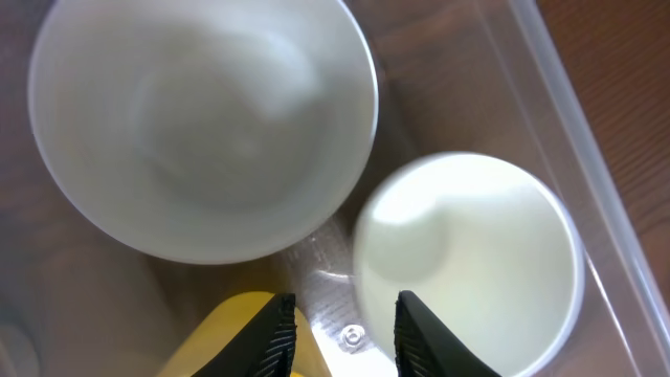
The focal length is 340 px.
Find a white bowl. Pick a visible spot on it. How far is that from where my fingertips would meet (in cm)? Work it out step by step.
Where the fingertips would meet: at (333, 309), depth ≈ 9.5 cm
White bowl: at (203, 98), depth ≈ 17.1 cm
Forward = object depth − fingertip depth = 17.1 − 9.5 = 7.6 cm
Right of the fingertips ≈ -6.7 cm
Down from the fingertips ≈ -7.9 cm
Distance = √(forward² + right² + down²) = √(7.6² + (-6.7)² + (-7.9)²) = 12.8 cm
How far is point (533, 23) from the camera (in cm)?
20.9
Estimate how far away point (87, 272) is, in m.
0.175
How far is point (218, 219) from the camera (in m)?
0.156
